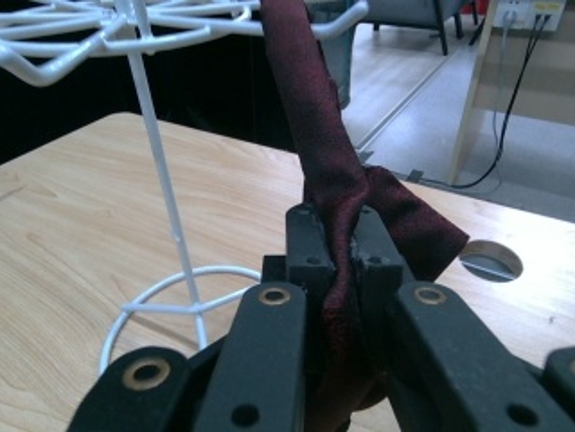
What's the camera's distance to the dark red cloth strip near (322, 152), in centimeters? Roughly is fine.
10cm.
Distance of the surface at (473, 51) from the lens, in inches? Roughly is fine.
It's about 114in away.
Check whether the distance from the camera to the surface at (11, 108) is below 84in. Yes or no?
yes
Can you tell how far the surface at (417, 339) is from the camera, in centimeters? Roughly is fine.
6cm from the camera.
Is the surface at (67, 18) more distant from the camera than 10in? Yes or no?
no
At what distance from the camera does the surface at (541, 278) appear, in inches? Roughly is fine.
The surface at (541, 278) sits about 12in away.
